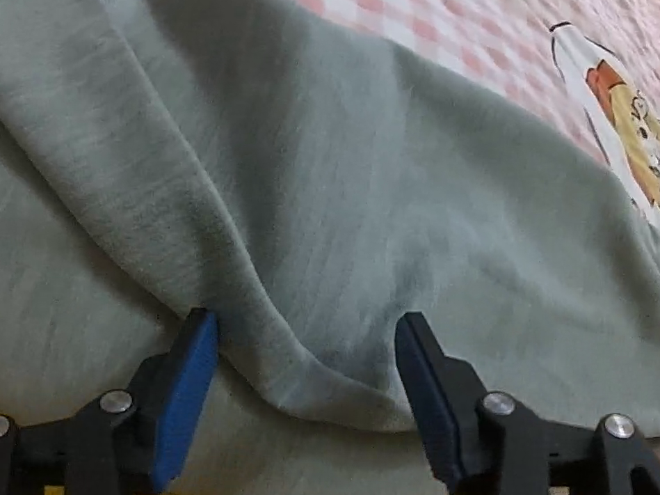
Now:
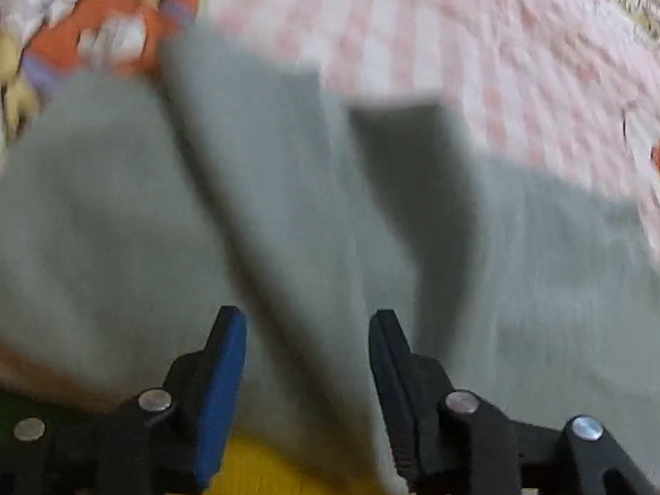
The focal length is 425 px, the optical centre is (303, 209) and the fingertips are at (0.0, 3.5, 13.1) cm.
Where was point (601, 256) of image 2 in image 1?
[513, 168]
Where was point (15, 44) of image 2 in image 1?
out of view
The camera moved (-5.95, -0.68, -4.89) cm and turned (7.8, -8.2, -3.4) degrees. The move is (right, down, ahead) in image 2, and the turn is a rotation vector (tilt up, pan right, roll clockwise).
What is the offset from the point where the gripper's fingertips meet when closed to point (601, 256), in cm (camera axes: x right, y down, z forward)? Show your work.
Same point in image 1: (513, 168)
Lens distortion: too large to triangulate
Estimated depth ≈ 23.3 cm
Right of the camera ≈ 20.1 cm
Down from the camera ≈ 3.1 cm
From the fingertips = (right, down, depth) - fingertips = (20.1, 3.1, 23.3) - (0.0, 3.5, 13.1) = (20.1, -0.4, 10.2) cm
Is that point where the fingertips would close? no
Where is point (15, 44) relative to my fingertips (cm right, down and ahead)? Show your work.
Same point in image 1: out of view, so can't triangulate
Estimated depth ≈ 17.0 cm
Right of the camera ≈ -14.8 cm
Down from the camera ≈ -8.5 cm
From the fingertips = (right, down, depth) - fingertips = (-14.8, -8.5, 17.0) - (0.0, 3.5, 13.1) = (-14.8, -12.0, 3.9) cm
Is that point where the fingertips would close? no
